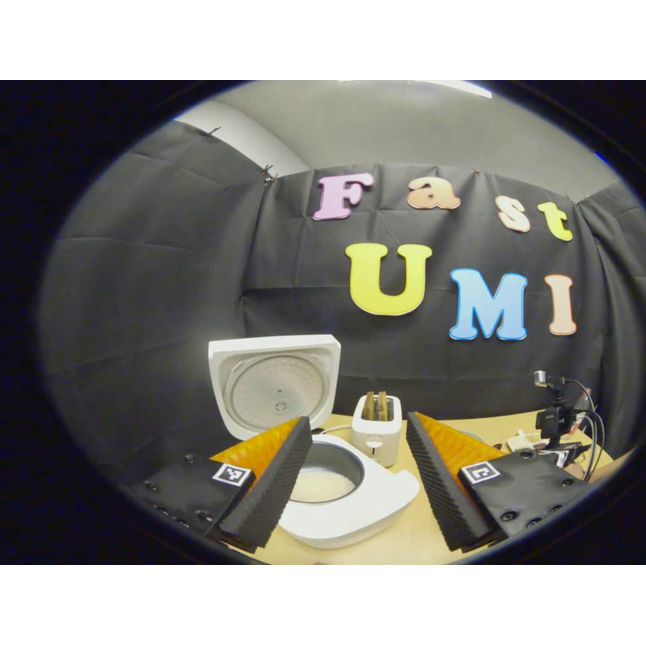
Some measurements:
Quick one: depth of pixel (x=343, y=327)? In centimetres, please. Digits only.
89.6
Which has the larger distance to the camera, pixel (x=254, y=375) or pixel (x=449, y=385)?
pixel (x=449, y=385)
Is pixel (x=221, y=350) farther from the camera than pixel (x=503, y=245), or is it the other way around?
pixel (x=503, y=245)
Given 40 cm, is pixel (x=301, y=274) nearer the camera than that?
No.
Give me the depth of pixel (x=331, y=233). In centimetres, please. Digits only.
92.9
